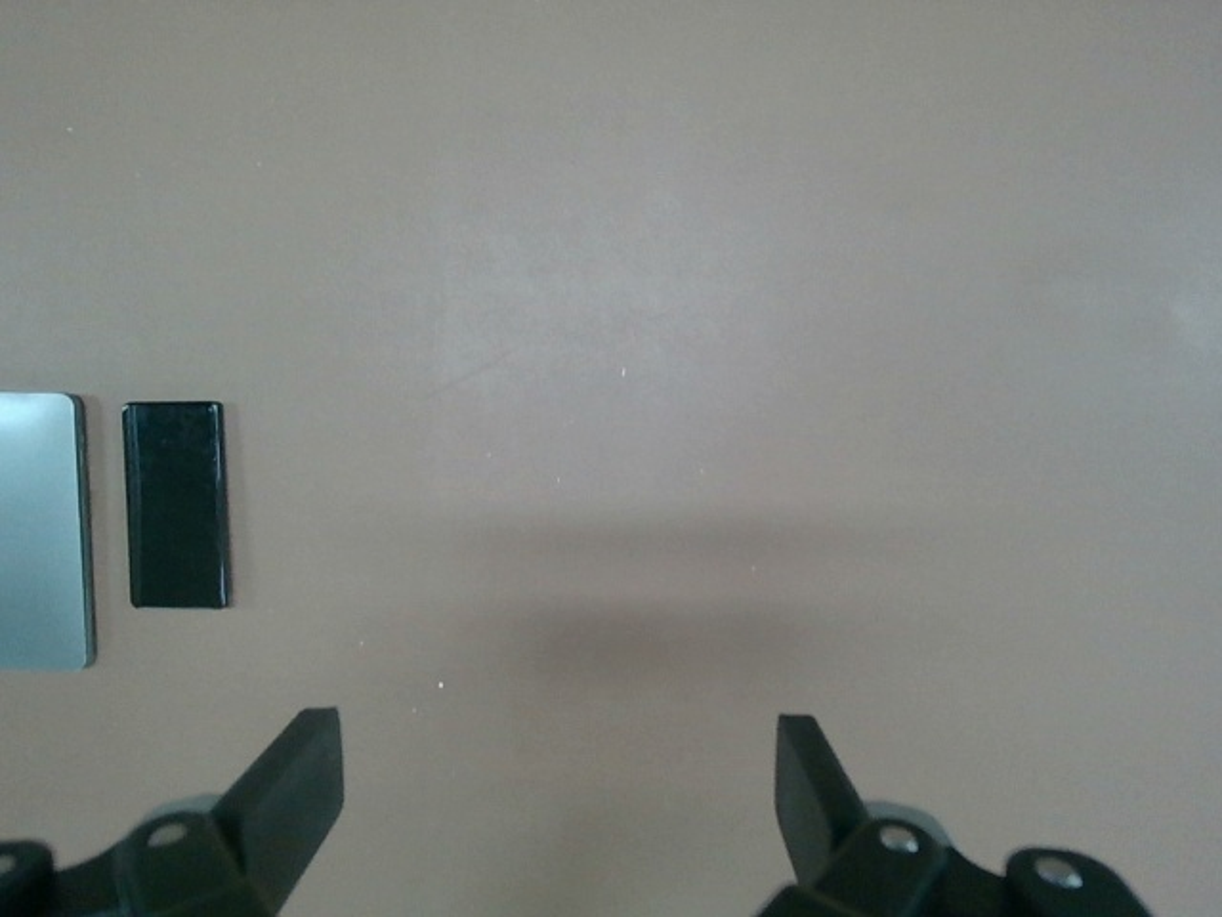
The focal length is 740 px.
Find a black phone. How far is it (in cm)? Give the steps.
Location: (172, 438)
Edges: (172, 401), (181, 605)
Size in the image = sqrt((181 - 172)**2 + (605 - 401)**2) = 204 px
True size ~ 15.6 cm
Depth = focal length * true size / size in the image = 740 * 15.6 / 204 = 56.6 cm
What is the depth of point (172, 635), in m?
0.568
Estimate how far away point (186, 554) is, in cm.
55.7
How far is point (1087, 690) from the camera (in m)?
0.570
